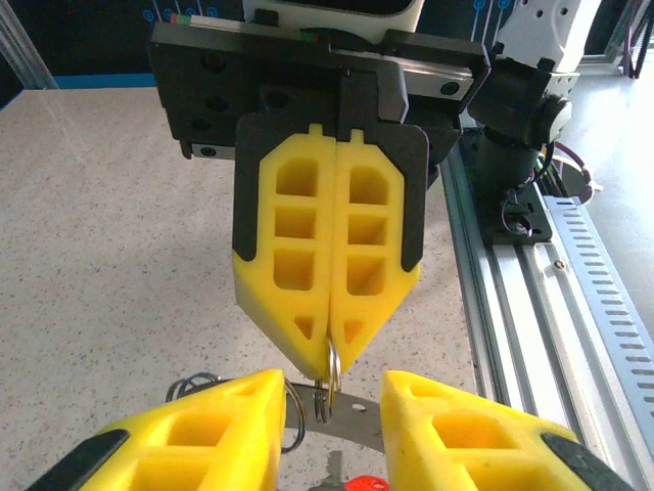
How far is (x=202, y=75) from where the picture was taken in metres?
0.111

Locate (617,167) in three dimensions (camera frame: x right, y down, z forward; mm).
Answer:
(352, -94, 477)

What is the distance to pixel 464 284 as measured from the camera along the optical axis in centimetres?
38.0

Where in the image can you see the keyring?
(327, 401)

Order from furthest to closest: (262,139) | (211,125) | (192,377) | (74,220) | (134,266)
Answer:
(74,220) > (134,266) > (192,377) > (211,125) > (262,139)

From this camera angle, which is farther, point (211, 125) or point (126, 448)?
point (211, 125)

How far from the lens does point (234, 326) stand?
0.365 metres

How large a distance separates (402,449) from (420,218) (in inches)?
2.32

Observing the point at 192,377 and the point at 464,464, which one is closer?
the point at 464,464

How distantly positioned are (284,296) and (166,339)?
30.4 centimetres

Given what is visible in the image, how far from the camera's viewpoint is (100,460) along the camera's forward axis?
0.186 feet

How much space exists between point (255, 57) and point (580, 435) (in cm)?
33.3

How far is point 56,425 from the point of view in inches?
12.44

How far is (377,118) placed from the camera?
4.23 inches

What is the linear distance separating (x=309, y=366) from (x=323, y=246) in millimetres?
31

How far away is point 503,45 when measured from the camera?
35.5cm

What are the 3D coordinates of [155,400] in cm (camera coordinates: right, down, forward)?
(-14.1, 12.8, 32.5)

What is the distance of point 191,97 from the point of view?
0.119 meters
